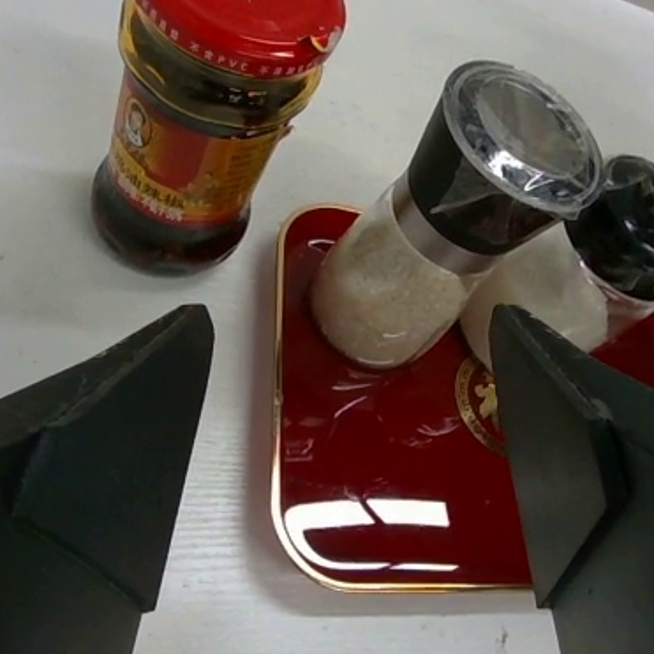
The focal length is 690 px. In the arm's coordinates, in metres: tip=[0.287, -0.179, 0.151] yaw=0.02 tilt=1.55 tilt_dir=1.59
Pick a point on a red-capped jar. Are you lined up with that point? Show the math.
Red-capped jar: at (231, 18)
Spot straight below the gripper: (192, 506)
Gap right in the picture ≈ -0.038 m, ignoring height (the point only appears right of the landing spot because of the viewpoint)
Gap up in the picture ≈ 0.090 m
Picture right, in the arm's axes = (cos(yaw), sin(yaw)) = (cos(0.02), sin(0.02)) = (1.000, 0.020)
Picture up, in the arm's axes = (-sin(yaw), cos(yaw)) = (-0.020, 1.000)
Move = gap right × picture right + gap up × picture up = -0.038 × (1.000, 0.020) + 0.090 × (-0.020, 1.000) = (-0.040, 0.089) m
New position = tip + move = (0.287, -0.179) + (-0.040, 0.089) = (0.247, -0.090) m
Distance to move = √((-0.040)² + 0.089²) = 0.098 m
Lined up (within 0.02 m)? 0.098 ≥ 0.02, so no
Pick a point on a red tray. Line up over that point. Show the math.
Red tray: at (392, 480)
Spot straight below the gripper: (192, 506)
Gap right in the picture ≈ 0.078 m
Gap up in the picture ≈ 0.019 m
Picture right, in the arm's axes = (cos(yaw), sin(yaw)) = (cos(0.02), sin(0.02)) = (1.000, 0.020)
Picture up, in the arm's axes = (-sin(yaw), cos(yaw)) = (-0.020, 1.000)
Move = gap right × picture right + gap up × picture up = 0.078 × (1.000, 0.020) + 0.019 × (-0.020, 1.000) = (0.078, 0.021) m
New position = tip + move = (0.287, -0.179) + (0.078, 0.021) = (0.365, -0.158) m
Distance to move = √(0.078² + 0.021²) = 0.081 m
Lined up to begin with (within 0.02 m)? 0.081 ≥ 0.02, so no
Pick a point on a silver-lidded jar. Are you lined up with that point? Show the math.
Silver-lidded jar: at (506, 163)
Spot straight below the gripper: (192, 506)
Gap right in the picture ≈ 0.051 m
Gap up in the picture ≈ 0.071 m
Picture right, in the arm's axes = (cos(yaw), sin(yaw)) = (cos(0.02), sin(0.02)) = (1.000, 0.020)
Picture up, in the arm's axes = (-sin(yaw), cos(yaw)) = (-0.020, 1.000)
Move = gap right × picture right + gap up × picture up = 0.051 × (1.000, 0.020) + 0.071 × (-0.020, 1.000) = (0.050, 0.072) m
New position = tip + move = (0.287, -0.179) + (0.050, 0.072) = (0.337, -0.107) m
Distance to move = √(0.050² + 0.072²) = 0.088 m
Lined up (within 0.02 m)? 0.088 ≥ 0.02, so no
